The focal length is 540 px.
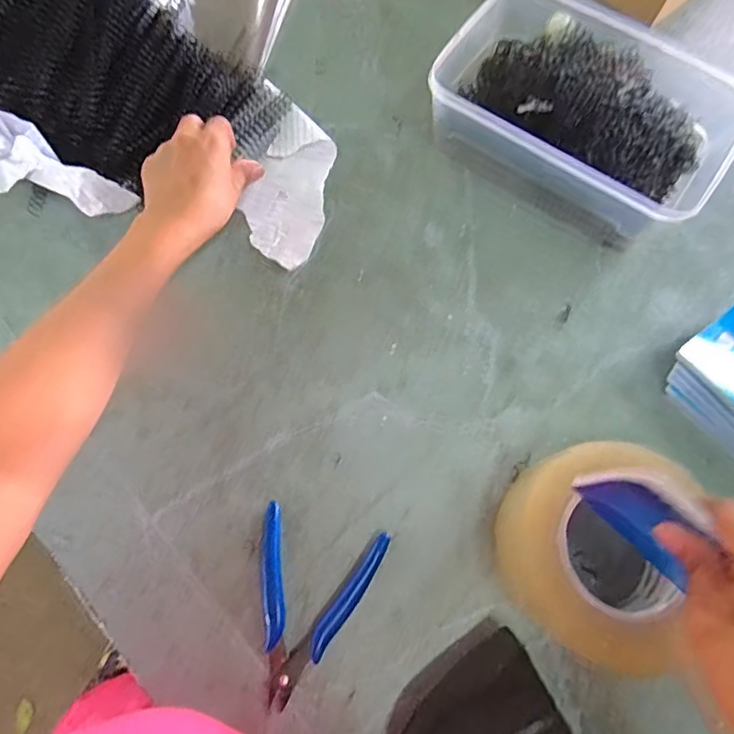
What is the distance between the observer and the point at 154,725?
24.2 centimetres

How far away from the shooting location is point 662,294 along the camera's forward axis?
0.455 m

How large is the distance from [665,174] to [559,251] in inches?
4.37

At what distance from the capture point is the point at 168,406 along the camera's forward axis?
0.406m

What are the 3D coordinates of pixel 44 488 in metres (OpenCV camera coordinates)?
(-0.191, 0.072, 0.313)

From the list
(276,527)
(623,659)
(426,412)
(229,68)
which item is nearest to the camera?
(623,659)

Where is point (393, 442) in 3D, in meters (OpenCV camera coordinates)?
(0.020, 0.056, 0.406)

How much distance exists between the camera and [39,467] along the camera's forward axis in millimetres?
301

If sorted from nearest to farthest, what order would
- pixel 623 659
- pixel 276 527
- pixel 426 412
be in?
pixel 623 659
pixel 276 527
pixel 426 412

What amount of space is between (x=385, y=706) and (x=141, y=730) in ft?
0.567

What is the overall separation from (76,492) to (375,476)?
8.46 inches

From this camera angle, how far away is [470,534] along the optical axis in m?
0.386

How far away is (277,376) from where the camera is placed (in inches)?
16.47

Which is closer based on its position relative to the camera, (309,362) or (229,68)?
(309,362)

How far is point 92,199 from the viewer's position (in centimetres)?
41.0

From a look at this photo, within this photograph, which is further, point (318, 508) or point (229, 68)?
point (229, 68)

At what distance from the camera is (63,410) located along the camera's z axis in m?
0.311

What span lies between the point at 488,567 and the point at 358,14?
53.9 centimetres

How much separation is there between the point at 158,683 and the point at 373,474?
7.73 inches

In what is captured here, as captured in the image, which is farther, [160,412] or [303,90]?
[303,90]

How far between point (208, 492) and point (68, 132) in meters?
0.302

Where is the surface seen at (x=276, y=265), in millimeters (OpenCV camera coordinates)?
(-75, -84, 441)

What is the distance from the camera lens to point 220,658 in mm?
358
